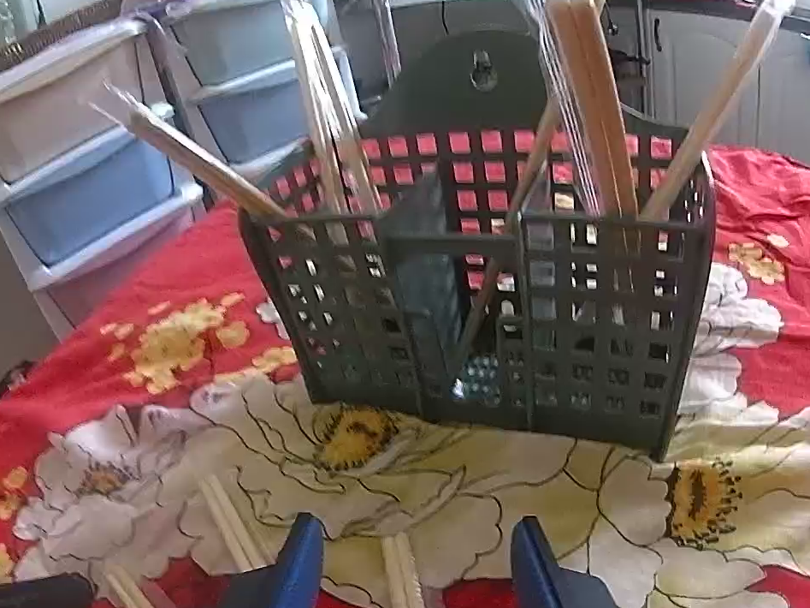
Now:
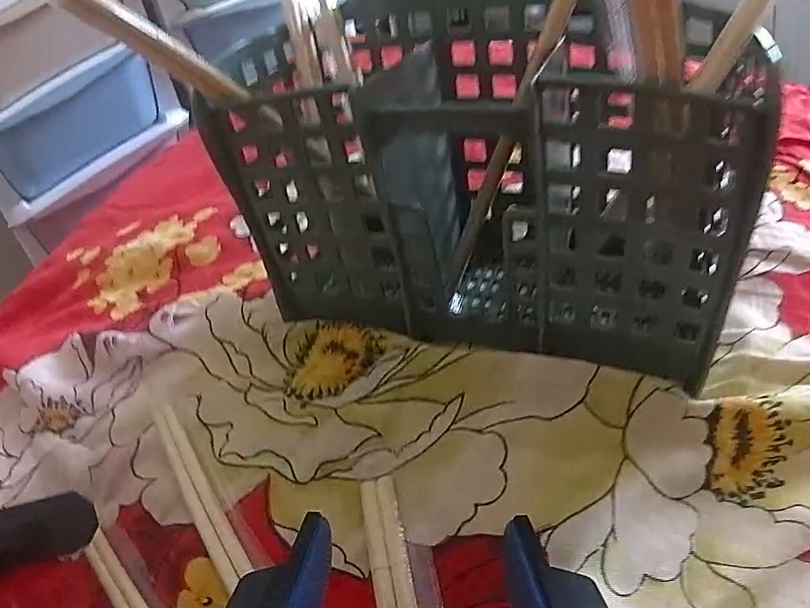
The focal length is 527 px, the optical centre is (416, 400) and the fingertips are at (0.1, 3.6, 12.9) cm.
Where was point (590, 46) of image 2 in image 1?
[569, 164]
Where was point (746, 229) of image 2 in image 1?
[692, 326]
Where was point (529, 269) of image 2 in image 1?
[518, 362]
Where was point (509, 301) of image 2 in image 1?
[503, 388]
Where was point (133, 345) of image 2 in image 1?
[176, 420]
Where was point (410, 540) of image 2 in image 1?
[424, 584]
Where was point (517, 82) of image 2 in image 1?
[508, 199]
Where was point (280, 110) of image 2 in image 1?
[315, 229]
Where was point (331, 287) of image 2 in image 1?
[352, 373]
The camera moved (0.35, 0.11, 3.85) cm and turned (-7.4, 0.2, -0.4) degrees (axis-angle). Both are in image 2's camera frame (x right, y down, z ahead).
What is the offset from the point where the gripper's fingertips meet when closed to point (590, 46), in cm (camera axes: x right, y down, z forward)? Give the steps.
Match in image 1: (569, 164)
Lens distortion: too large to triangulate
Depth by eye ~ 15.3 cm
Right of the camera ~ 6.4 cm
Down from the camera ~ -13.0 cm
Offset = (right, down, depth) - fingertips = (6.4, -13.0, 15.3) - (0.1, 3.6, 12.9) = (6.3, -16.6, 2.4) cm
Would the fingertips close on that exact spot? no
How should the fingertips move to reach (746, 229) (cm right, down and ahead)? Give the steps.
Match in image 1: (692, 326)
Lens distortion: too large to triangulate
Depth by eye ~ 11.7 cm
Right of the camera ~ 9.0 cm
Down from the camera ~ -4.6 cm
Offset = (right, down, depth) - fingertips = (9.0, -4.6, 11.7) - (0.1, 3.6, 12.9) = (8.9, -8.2, -1.2) cm
Would the fingertips close on that exact spot? no
